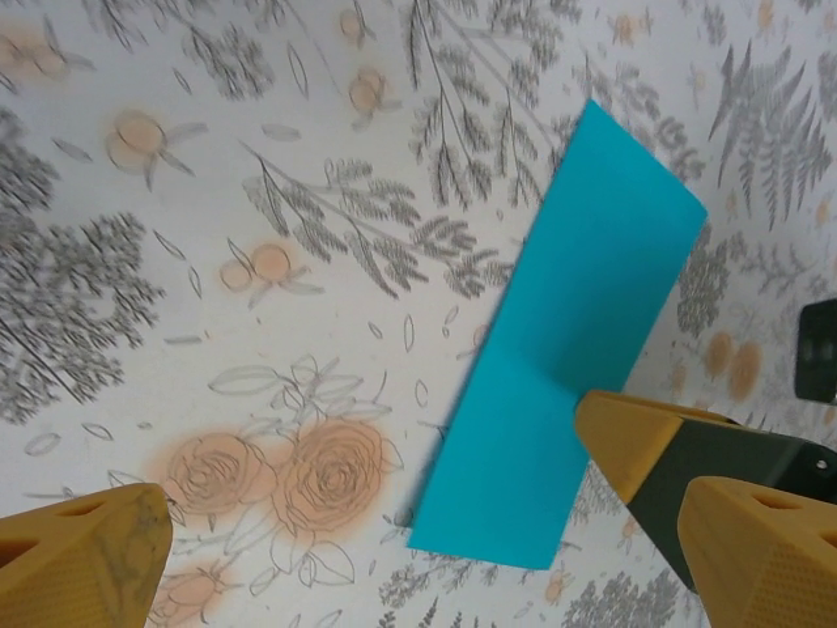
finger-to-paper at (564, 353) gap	15 centimetres
